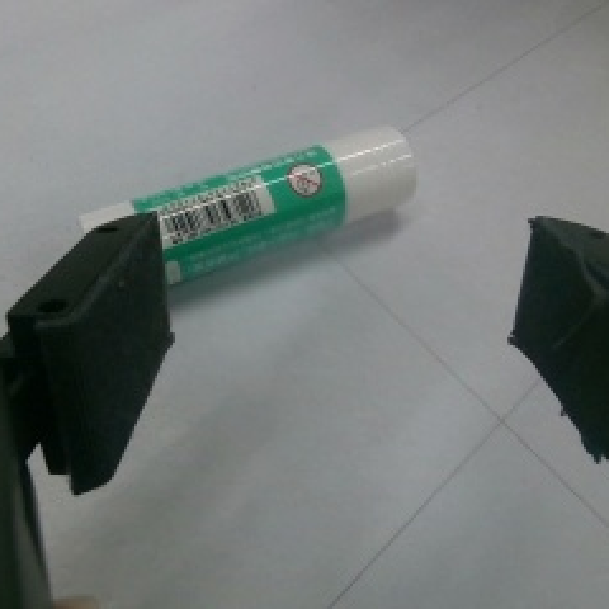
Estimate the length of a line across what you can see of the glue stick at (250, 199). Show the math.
True size ≈ 2.3 cm
Edges: (241, 169), (265, 249)
Size in pixels = √((265 − 241)² + (249 − 169)²) = 84 px
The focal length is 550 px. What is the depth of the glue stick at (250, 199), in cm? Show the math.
Depth = focal length × true size ÷ size in pixels = 550 × 2.3 ÷ 84 = 15.1 cm
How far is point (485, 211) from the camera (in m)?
0.187
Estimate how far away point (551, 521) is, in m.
0.141
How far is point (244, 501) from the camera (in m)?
0.134
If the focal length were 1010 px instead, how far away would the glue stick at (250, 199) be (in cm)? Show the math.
Depth = focal length × true size ÷ size in pixels = 1010 × 2.3 ÷ 84 = 27.7 cm
